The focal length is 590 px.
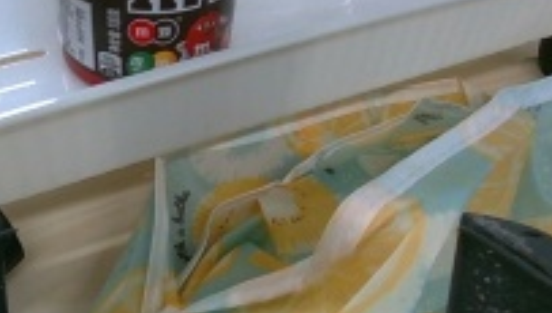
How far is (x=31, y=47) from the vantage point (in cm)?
22.1

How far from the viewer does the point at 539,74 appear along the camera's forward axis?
0.32 meters

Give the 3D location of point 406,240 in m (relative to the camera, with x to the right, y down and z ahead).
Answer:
(0.027, 0.018, 0.131)

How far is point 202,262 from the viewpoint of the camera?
0.633ft

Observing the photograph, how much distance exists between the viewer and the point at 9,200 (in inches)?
6.54

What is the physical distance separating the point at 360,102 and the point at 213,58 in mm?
75

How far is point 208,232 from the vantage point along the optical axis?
20.4cm

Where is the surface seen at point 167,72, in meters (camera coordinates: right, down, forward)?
(-0.031, -0.024, 0.167)

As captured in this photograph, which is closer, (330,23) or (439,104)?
(330,23)

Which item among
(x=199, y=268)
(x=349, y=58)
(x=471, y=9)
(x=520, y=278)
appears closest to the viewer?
(x=520, y=278)

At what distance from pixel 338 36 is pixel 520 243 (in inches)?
4.77

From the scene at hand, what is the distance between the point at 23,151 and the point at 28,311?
0.209 ft

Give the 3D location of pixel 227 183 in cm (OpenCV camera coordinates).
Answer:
(-1.9, 1.0, 22.0)

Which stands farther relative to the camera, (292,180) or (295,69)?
(292,180)

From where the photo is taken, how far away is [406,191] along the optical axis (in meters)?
0.14

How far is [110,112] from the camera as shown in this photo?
0.543 ft

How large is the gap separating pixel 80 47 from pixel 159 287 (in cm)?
8.8

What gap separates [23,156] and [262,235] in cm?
8.5

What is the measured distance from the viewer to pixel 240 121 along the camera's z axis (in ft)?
0.66

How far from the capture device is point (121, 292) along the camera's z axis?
0.17m

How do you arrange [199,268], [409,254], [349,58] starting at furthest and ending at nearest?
[349,58], [199,268], [409,254]

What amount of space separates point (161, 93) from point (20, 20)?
10.1 centimetres
